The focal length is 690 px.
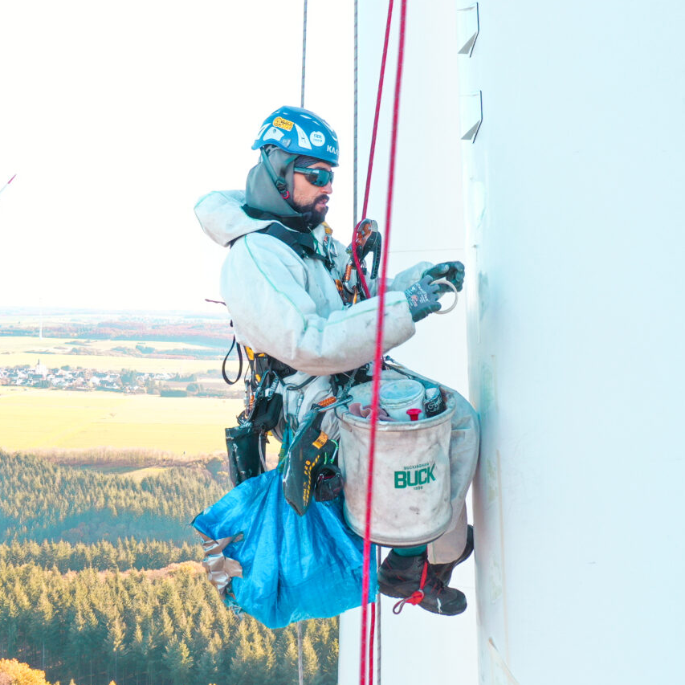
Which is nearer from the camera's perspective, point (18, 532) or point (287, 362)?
point (287, 362)

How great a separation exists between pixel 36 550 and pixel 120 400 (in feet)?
30.6

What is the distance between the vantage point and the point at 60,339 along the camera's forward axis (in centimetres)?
4313

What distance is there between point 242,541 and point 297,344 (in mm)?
636

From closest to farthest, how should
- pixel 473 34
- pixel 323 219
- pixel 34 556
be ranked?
pixel 473 34 → pixel 323 219 → pixel 34 556

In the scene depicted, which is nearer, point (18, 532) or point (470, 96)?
point (470, 96)

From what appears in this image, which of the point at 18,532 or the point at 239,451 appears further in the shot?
the point at 18,532

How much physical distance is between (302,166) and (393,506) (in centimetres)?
117

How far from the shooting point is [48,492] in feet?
131

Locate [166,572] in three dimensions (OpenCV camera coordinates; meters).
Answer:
(-9.25, 12.13, 36.26)

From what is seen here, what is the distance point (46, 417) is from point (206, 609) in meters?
15.9

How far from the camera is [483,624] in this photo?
1718mm

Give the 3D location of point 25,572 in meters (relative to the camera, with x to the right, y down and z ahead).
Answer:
(-17.26, 12.50, 37.49)

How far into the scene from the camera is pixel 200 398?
41.1m

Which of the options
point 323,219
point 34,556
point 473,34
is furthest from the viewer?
point 34,556

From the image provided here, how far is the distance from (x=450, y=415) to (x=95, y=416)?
140ft

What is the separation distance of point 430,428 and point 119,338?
42.2 m

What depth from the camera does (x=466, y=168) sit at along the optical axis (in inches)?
70.2

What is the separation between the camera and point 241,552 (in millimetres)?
1973

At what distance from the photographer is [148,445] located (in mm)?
39994

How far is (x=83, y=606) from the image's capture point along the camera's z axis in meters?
35.0

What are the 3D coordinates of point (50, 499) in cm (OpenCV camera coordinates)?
(-1674, 902, 3949)

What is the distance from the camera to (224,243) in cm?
216
